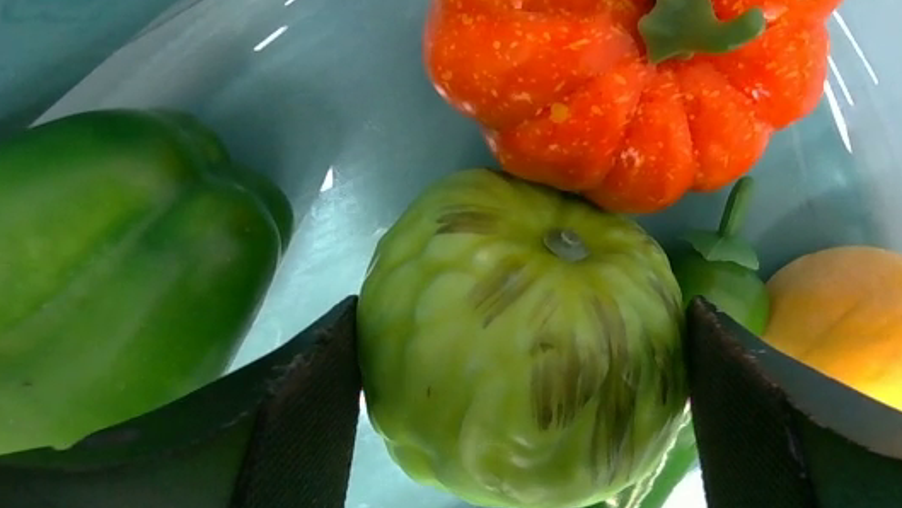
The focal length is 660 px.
Checking: how far is the green pepper at column 133, row 244 from my camera right now? (Unit: inches) -> Approximately 4.6in.
Checking: how far is the orange fruit at column 868, row 316 from my camera right now? (Unit: inches) -> Approximately 6.1in.
Checking: how far is the bumpy green fruit at column 520, row 311 from my camera right now? (Unit: inches) -> Approximately 4.6in.
How wide is the bumpy green fruit at column 520, row 311, for grasping purposes? (Unit: inches) -> Approximately 2.7in.
how far is it the green pepper at column 133, row 244 to the orange fruit at column 868, row 316
(Unit: inches) -> Approximately 6.2in.
